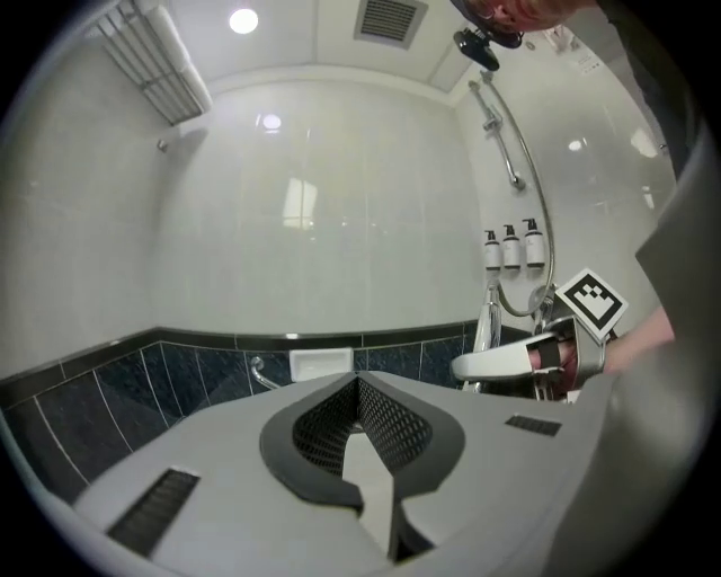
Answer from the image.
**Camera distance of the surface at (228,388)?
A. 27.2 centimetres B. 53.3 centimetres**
B. 53.3 centimetres

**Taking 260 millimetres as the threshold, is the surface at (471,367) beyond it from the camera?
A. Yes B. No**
B. No

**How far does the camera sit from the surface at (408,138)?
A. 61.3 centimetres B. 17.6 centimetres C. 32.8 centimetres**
A. 61.3 centimetres

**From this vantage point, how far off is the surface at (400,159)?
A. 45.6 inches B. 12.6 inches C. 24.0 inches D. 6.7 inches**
C. 24.0 inches

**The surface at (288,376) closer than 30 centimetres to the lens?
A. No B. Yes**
A. No

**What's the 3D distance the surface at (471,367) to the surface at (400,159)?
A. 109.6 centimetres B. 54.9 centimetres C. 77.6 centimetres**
C. 77.6 centimetres

